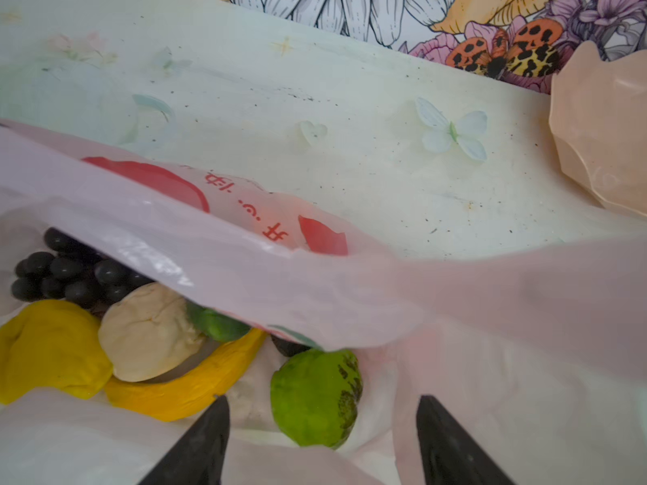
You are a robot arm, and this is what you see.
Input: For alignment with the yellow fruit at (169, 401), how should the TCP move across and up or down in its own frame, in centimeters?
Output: To center the yellow fruit at (169, 401) on the tool axis, the gripper moves 11.4 centimeters left and 9.3 centimeters down.
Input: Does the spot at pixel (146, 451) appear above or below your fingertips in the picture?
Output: The spot at pixel (146, 451) appears below the fingertips in the picture.
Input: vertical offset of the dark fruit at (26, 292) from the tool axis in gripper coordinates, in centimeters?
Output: For the arm to point straight at the dark fruit at (26, 292), its up/down shift in the gripper's frame is 2.5 centimeters down.
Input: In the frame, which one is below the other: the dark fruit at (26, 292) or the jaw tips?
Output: The jaw tips appear below the dark fruit at (26, 292) in the frame.
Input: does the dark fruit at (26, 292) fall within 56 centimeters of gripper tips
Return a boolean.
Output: True
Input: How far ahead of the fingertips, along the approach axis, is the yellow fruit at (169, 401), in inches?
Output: The approach-axis offset between the TCP and the yellow fruit at (169, 401) is 2.9 inches.
